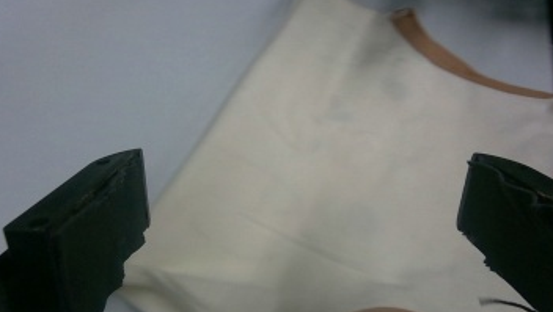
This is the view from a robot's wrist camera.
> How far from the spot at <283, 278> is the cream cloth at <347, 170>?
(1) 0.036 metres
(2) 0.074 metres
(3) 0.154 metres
(2) 0.074 metres
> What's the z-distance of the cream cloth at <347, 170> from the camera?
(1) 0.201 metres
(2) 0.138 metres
(1) 0.201 metres
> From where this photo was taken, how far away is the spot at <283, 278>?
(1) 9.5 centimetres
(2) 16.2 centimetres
(2) 16.2 centimetres
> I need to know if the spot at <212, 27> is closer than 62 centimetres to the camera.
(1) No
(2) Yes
(2) Yes
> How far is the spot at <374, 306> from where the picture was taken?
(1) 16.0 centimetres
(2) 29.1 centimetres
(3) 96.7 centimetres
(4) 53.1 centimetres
(1) 16.0 centimetres
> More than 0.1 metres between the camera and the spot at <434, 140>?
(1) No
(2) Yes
(2) Yes
